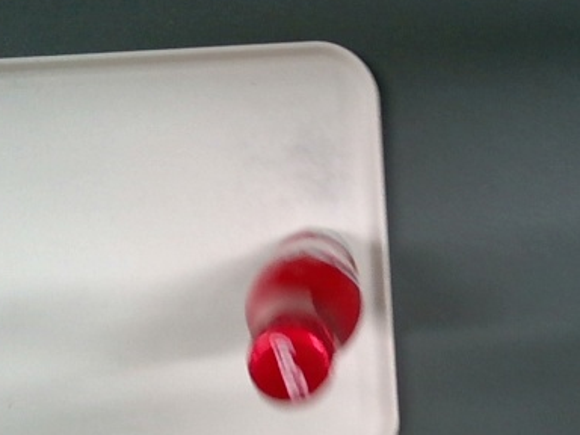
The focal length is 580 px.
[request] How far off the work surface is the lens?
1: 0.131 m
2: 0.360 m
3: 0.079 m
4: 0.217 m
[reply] 2: 0.360 m
